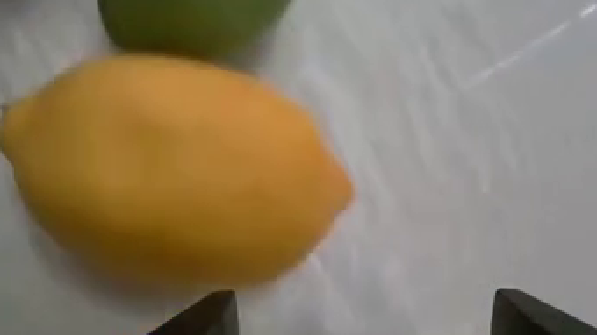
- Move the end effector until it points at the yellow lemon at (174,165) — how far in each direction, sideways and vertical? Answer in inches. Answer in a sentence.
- I'd say 1.5 inches left and 0.9 inches up.
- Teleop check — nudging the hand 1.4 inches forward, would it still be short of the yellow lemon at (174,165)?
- No.
